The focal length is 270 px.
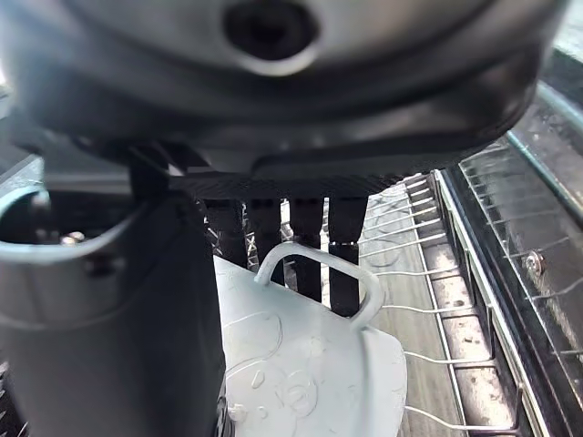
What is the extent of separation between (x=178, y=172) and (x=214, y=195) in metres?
0.01

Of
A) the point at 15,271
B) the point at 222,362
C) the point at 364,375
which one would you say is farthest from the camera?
the point at 364,375

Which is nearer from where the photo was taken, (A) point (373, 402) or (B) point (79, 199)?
(B) point (79, 199)

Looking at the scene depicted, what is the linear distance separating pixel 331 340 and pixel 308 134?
2.81 inches

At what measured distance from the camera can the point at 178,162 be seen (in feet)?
0.19

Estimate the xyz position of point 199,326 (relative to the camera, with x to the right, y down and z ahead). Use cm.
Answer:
(-1.9, 2.0, 5.7)

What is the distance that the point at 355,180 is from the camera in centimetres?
7.9

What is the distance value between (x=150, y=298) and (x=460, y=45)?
66 mm

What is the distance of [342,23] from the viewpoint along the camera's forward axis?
41mm

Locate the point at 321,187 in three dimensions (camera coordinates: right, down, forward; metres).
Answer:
(0.009, -0.012, 0.081)

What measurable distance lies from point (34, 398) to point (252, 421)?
6.1 cm

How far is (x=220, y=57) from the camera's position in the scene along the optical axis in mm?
44

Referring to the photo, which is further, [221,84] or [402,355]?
[402,355]

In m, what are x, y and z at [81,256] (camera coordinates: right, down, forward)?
(-0.031, 0.004, 0.041)

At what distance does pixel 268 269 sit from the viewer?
114 millimetres

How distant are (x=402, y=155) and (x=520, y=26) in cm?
2.7

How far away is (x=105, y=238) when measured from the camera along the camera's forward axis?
42mm

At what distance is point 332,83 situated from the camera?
0.05 meters

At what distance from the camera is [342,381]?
90 millimetres

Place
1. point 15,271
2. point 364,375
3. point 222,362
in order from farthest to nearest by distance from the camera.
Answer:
1. point 364,375
2. point 222,362
3. point 15,271

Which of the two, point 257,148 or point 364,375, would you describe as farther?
point 364,375

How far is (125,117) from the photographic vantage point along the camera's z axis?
0.05 meters
